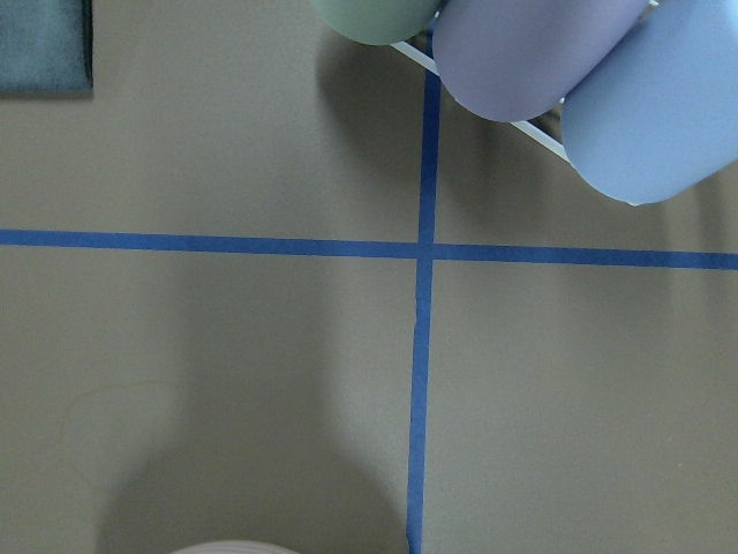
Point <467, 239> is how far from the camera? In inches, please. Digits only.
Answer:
13.1
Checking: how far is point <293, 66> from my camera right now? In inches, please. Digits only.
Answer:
13.2
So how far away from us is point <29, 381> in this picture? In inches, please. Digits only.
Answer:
13.5
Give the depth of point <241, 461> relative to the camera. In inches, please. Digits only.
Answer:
13.3
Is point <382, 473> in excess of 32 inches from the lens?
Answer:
no
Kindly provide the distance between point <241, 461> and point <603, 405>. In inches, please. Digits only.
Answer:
9.0
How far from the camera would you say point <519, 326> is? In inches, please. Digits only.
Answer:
13.1
